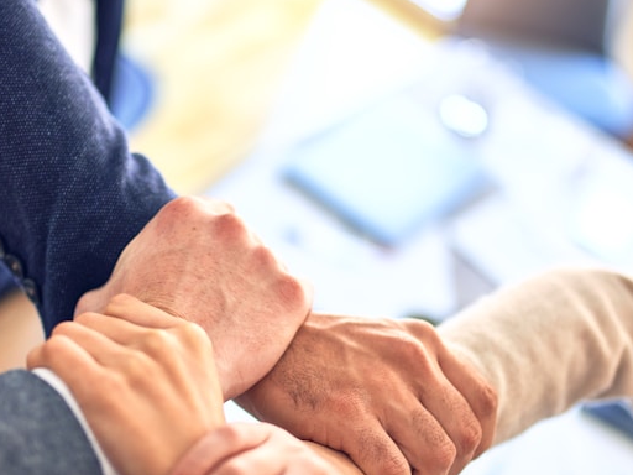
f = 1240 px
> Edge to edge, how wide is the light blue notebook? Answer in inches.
8.0 inches
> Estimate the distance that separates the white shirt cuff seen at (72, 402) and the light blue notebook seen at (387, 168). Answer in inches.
26.2 inches
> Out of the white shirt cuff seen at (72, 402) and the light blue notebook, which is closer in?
the white shirt cuff
